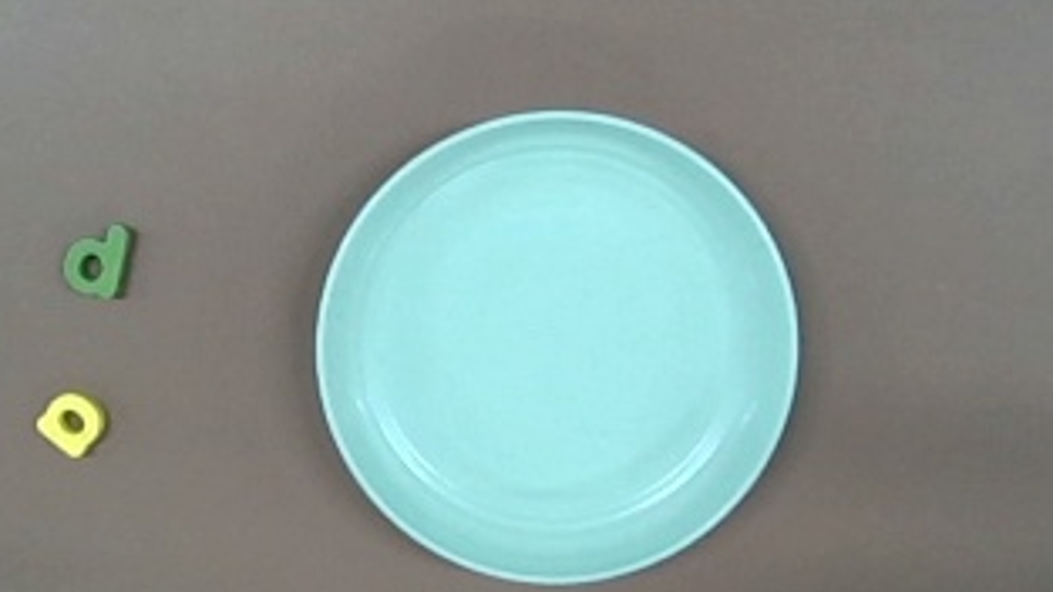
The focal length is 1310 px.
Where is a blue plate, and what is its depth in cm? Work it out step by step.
Pixel: (560, 301)
Edges: (317, 348), (795, 348)
Span in the image = 795 - 317 = 478 px
Actual span ~ 19.8 cm
Depth = focal length * actual span / span in the image = 1310 * 19.8 / 478 = 54.3 cm
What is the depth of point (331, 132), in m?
0.55
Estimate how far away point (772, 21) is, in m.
0.54
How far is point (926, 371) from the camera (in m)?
0.56
